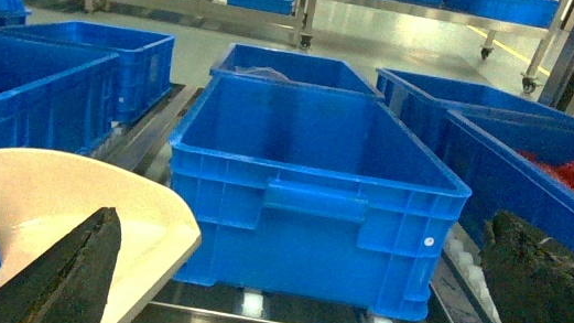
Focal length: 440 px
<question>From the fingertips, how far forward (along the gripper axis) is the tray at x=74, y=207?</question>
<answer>~184 mm</answer>
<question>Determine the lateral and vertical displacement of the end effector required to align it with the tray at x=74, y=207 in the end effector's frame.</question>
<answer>left: 146 mm, down: 154 mm</answer>
